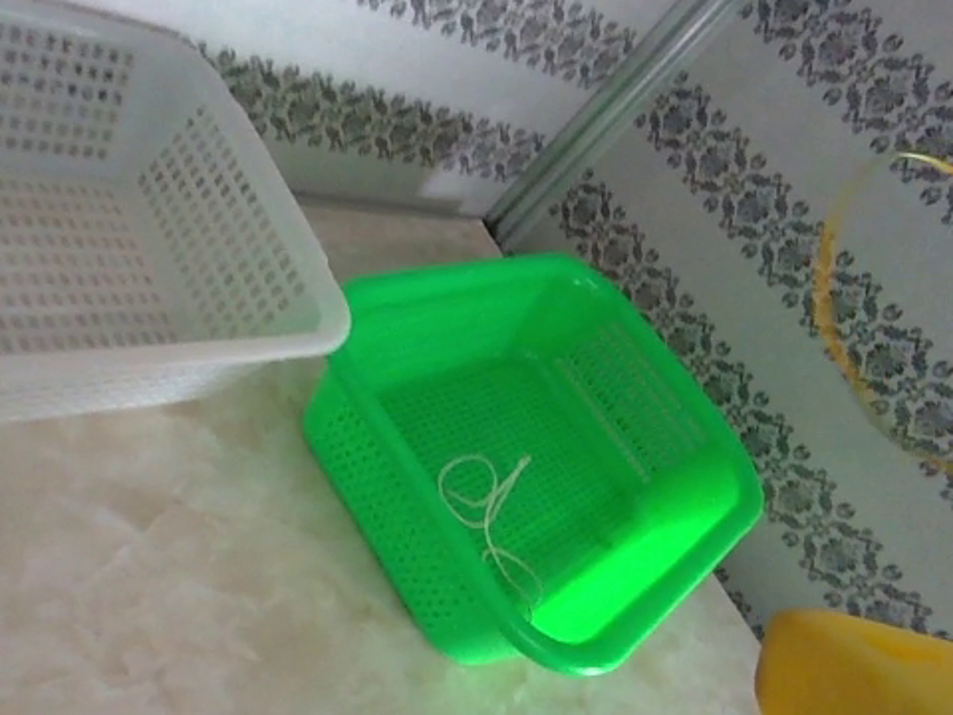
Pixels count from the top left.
from the camera's view, the white basket located at (235, 215) is, relative to the green tray located at (612, 640), on the left.
The way the green tray located at (612, 640) must go, vertically in the frame, to land at the white basket located at (235, 215) is up.
